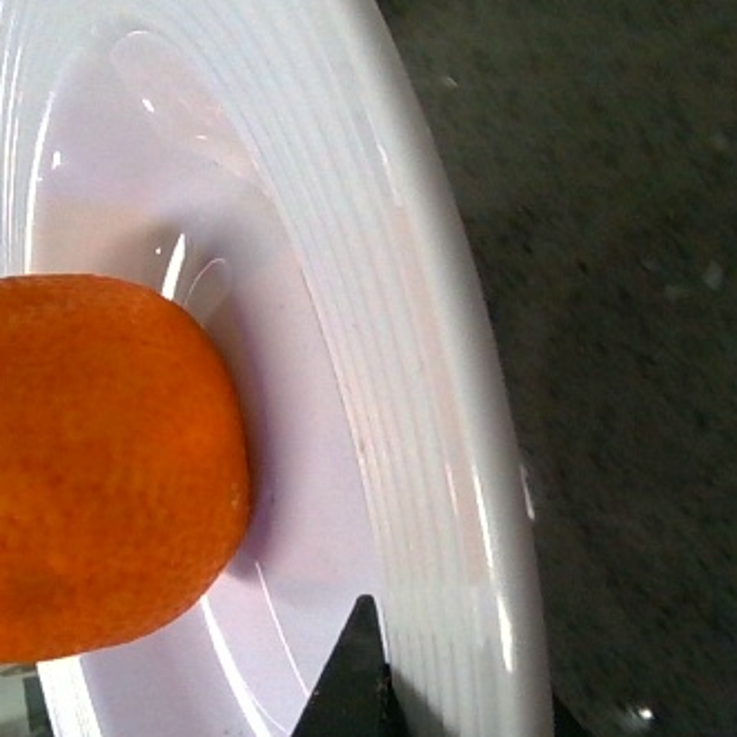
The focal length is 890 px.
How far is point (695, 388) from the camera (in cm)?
15.9
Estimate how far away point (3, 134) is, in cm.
19.3
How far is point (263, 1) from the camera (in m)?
0.08
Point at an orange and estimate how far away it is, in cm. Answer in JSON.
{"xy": [45, 444], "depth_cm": 13.2}
